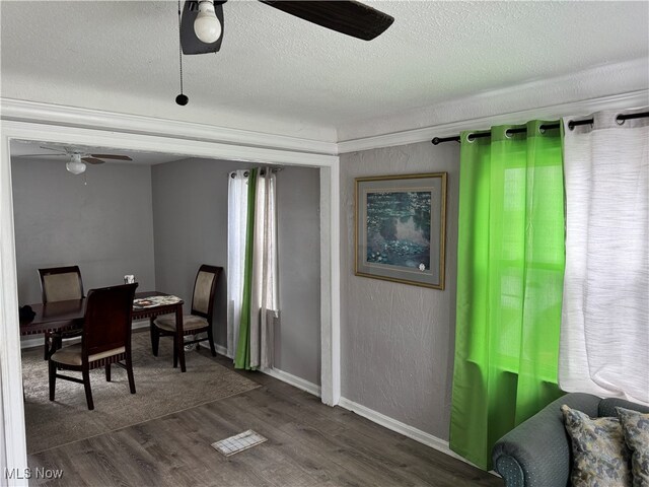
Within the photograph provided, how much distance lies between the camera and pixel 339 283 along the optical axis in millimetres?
3721

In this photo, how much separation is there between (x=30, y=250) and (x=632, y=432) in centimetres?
616

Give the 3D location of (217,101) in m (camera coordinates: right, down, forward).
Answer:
(-0.64, -0.84, 2.69)

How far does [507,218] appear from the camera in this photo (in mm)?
2525

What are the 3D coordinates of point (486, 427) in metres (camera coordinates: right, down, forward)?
(0.96, 1.09, 2.68)

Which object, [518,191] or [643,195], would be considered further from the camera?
[518,191]

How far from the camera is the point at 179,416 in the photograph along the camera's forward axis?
3.65 meters

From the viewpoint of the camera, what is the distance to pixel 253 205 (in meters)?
4.46

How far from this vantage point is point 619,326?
216cm

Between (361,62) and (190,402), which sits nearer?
(361,62)

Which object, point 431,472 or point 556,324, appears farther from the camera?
point 431,472

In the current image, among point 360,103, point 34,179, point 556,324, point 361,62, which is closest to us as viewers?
point 361,62

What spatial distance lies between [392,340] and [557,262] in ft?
4.38

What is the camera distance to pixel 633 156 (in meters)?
2.08

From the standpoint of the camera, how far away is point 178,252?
19.7ft

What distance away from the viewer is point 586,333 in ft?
7.36

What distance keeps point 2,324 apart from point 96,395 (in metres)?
2.27

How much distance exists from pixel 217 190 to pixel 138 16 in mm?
3723

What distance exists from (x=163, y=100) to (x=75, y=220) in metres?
4.05

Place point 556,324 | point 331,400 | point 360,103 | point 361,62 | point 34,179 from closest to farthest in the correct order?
point 361,62 → point 556,324 → point 360,103 → point 331,400 → point 34,179

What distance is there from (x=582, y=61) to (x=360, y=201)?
1742 millimetres

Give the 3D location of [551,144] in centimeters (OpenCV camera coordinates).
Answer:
(119, -52, 236)

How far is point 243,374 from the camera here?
4555 millimetres
